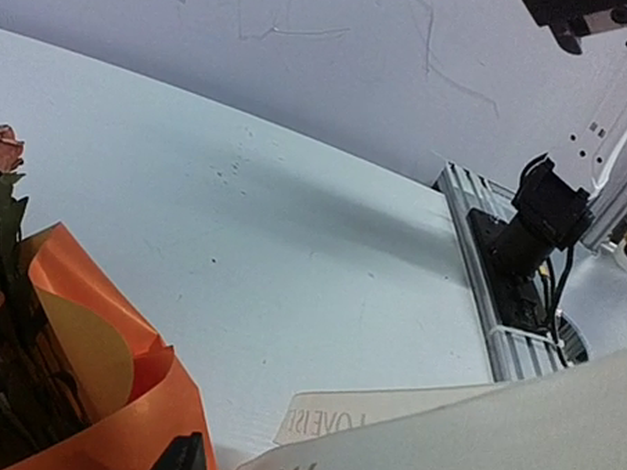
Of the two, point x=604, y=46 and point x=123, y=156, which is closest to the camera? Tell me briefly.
Point x=123, y=156, it seems.

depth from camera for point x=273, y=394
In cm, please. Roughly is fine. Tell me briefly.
About 31 centimeters from the camera.

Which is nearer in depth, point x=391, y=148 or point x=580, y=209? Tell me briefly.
Should be point x=580, y=209.

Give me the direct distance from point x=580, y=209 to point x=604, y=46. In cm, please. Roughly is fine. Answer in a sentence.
That's roughly 29 centimeters.

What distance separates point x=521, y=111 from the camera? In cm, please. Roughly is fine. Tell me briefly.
About 61 centimeters.

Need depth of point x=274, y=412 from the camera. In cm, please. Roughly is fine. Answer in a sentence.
It's roughly 30 centimeters from the lens.

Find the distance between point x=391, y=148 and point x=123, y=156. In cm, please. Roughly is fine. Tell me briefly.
Straight line: 37 centimeters.

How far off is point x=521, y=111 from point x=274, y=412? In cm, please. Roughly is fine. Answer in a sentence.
They're about 53 centimeters apart.

